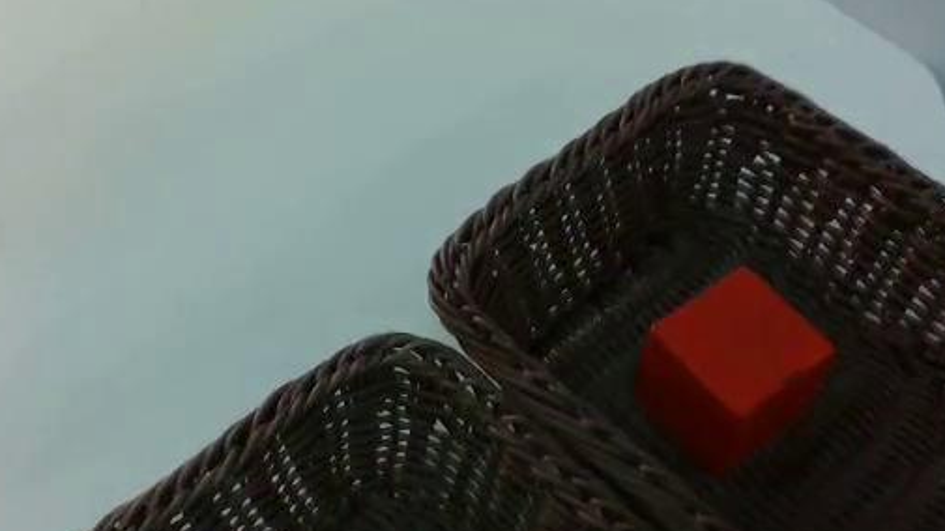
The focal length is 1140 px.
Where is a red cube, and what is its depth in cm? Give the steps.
Location: (734, 363)
Edge pixels: (664, 429), (792, 308)
Size in the image = sqrt((792 - 664)**2 + (429 - 308)**2) = 176 px
Actual size ~ 6.6 cm
Depth = focal length * actual size / size in the image = 1140 * 6.6 / 176 = 42.8 cm
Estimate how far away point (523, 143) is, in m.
0.566
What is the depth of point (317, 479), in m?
0.441
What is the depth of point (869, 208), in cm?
47.3
